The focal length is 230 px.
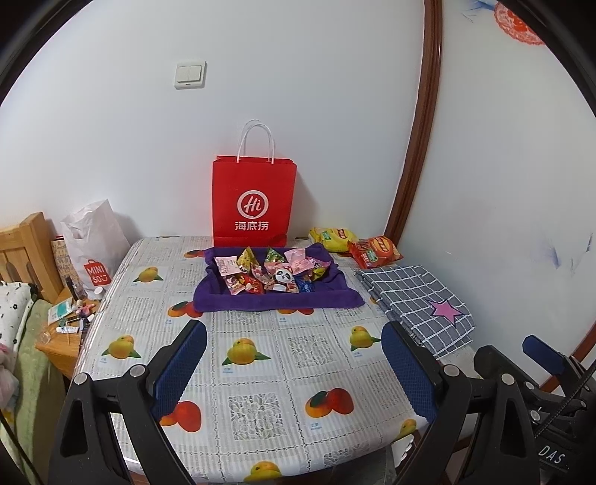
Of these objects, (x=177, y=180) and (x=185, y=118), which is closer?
(x=185, y=118)

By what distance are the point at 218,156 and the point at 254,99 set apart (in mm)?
201

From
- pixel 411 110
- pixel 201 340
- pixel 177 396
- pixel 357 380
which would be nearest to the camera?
pixel 177 396

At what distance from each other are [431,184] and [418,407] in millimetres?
847

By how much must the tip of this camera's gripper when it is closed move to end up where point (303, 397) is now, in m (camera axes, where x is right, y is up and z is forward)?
(0.015, -0.186, 0.189)

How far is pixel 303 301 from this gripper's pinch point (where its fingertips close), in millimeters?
379

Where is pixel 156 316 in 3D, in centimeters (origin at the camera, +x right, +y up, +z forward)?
(-29.3, -12.2, 41.2)

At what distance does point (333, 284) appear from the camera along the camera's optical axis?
1.895ft

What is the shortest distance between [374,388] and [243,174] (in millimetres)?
565

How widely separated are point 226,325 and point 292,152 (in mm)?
533

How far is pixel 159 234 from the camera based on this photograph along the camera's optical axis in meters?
0.69

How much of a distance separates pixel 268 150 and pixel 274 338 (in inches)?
20.71

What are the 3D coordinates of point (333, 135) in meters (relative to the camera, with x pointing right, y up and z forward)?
(0.125, 0.394, 0.651)

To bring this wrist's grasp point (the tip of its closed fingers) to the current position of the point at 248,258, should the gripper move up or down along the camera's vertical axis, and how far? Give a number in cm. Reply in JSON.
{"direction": "up", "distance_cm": 3.7}

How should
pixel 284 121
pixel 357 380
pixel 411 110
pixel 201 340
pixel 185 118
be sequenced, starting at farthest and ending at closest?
1. pixel 411 110
2. pixel 284 121
3. pixel 185 118
4. pixel 357 380
5. pixel 201 340

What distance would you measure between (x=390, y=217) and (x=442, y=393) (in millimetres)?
933

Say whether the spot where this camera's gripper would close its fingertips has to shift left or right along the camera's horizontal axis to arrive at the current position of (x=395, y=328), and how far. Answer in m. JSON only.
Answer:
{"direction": "right", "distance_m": 0.049}

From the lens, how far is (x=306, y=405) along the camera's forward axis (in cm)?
30.7

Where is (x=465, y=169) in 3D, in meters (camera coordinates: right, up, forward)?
(0.543, 0.285, 0.537)

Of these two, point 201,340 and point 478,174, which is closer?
point 201,340

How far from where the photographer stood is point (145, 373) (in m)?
0.06

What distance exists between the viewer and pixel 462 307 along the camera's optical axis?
0.52 m

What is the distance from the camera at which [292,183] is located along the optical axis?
0.60 meters

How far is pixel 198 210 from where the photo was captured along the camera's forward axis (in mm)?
687

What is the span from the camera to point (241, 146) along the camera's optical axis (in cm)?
60.4

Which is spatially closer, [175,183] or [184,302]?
[184,302]

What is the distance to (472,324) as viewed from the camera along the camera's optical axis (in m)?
0.48
